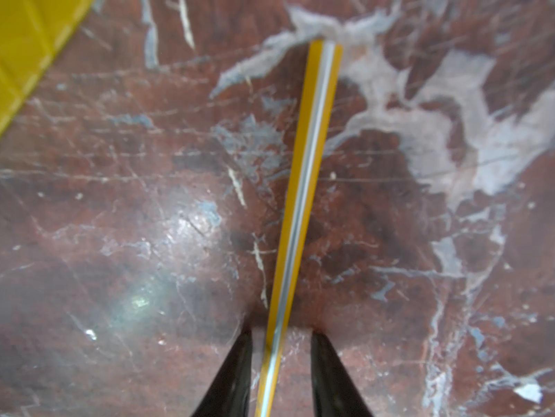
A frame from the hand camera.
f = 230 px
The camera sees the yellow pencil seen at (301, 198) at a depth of 7 centimetres.
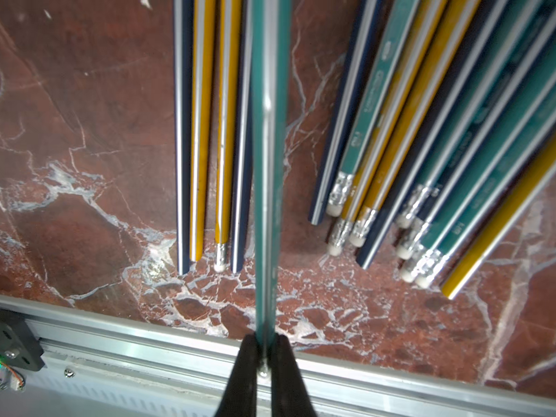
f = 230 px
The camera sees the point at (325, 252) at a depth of 12 centimetres.
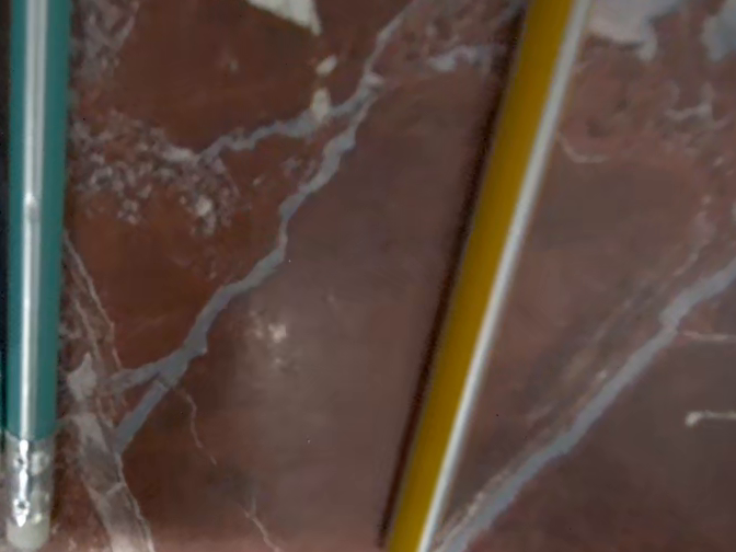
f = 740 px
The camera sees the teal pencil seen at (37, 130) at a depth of 9 centimetres.
